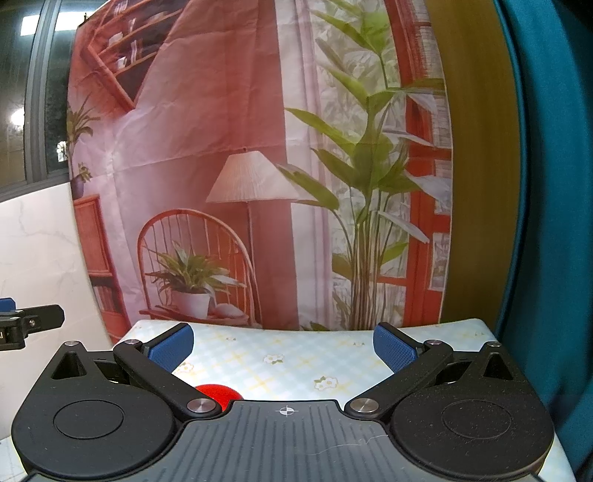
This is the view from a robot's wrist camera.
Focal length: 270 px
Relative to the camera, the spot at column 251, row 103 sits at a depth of 59.9cm.
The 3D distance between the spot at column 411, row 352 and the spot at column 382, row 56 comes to 67.0cm.
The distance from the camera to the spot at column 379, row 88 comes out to 52.0cm.
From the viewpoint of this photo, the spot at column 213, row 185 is 69.0cm away.
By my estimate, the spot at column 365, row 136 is 56.7cm from the camera.
